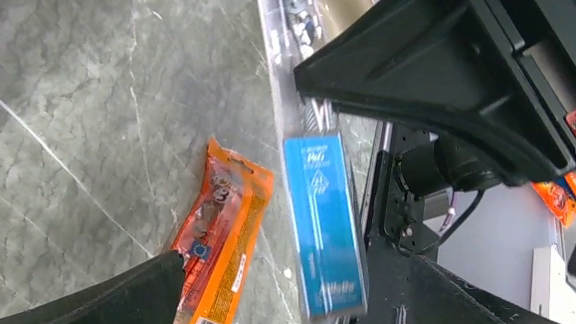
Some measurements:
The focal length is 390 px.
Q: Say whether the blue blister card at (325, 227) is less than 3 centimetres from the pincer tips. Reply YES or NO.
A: YES
